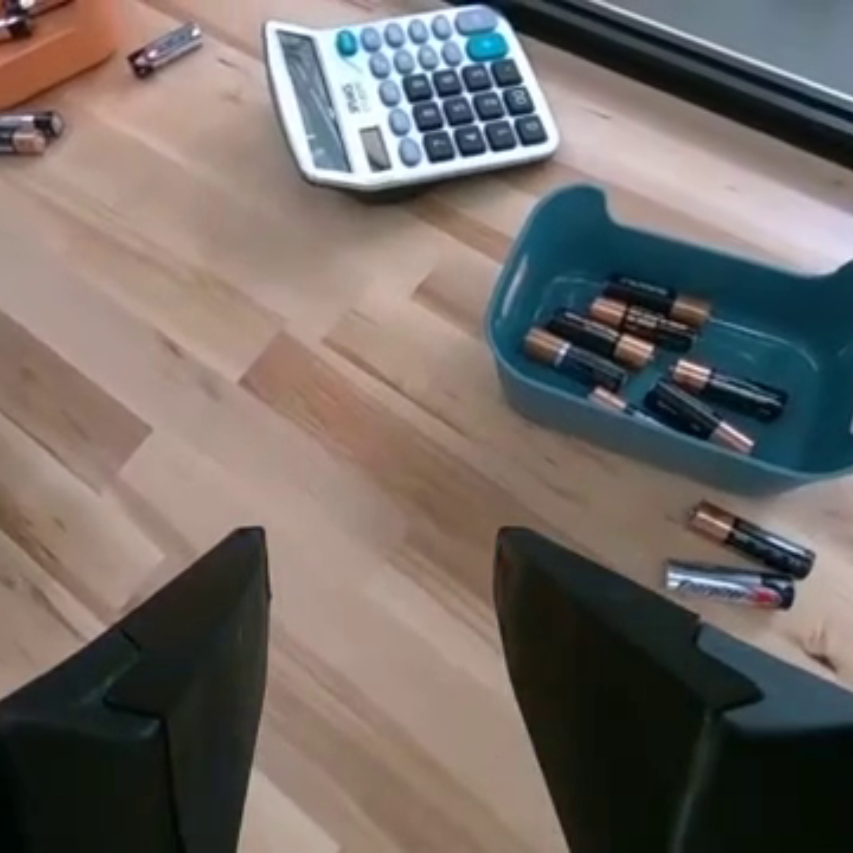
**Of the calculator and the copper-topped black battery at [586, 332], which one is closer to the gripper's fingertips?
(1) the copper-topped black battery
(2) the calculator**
(1) the copper-topped black battery

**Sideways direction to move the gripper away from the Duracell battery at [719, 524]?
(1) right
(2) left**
(2) left

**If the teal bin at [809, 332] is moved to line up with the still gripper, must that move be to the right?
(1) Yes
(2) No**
(2) No

